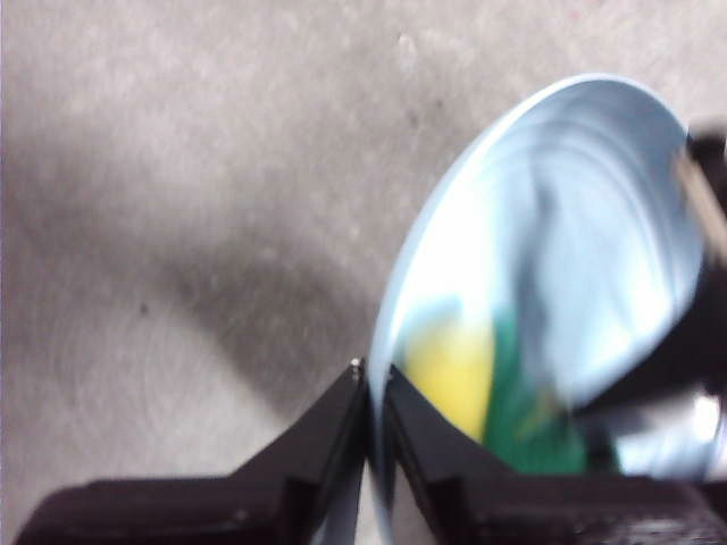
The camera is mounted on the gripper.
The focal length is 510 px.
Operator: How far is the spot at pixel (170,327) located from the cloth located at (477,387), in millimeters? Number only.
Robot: 144
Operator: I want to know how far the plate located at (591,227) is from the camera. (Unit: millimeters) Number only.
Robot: 185
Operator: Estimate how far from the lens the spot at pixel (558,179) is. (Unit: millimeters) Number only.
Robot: 174
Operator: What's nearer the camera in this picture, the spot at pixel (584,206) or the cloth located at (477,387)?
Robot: cloth located at (477,387)
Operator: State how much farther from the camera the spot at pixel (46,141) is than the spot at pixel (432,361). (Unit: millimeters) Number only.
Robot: 82
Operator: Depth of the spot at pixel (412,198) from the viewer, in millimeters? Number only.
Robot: 290
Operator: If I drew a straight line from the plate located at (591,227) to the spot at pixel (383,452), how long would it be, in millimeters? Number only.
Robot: 120
